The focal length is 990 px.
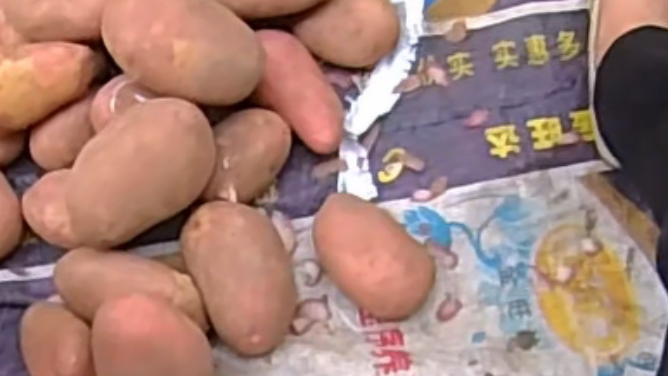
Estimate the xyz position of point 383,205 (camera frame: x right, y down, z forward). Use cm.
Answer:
(4.1, 1.4, 82.3)

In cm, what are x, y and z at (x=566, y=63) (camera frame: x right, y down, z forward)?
(19.7, -10.5, 84.6)

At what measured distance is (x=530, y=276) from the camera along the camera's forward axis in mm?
817

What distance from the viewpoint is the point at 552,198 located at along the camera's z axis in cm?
83.1

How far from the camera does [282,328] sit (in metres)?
0.77

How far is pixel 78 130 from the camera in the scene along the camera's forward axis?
31.14 inches

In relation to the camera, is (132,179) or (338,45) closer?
(132,179)

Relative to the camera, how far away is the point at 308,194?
0.83 meters

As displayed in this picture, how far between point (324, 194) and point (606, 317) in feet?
0.80

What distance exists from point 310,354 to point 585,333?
0.704 ft

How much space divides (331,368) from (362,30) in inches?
10.76

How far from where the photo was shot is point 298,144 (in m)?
0.82

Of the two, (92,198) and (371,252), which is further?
(371,252)

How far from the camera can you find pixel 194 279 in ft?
2.50

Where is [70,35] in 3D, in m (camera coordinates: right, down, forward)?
(-0.206, -0.119, 0.765)

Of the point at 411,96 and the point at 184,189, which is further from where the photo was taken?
the point at 411,96

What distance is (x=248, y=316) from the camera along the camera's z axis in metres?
0.74

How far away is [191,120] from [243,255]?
0.360 feet

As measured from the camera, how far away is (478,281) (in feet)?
2.68

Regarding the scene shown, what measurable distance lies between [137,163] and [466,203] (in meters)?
0.28

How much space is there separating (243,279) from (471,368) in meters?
0.19
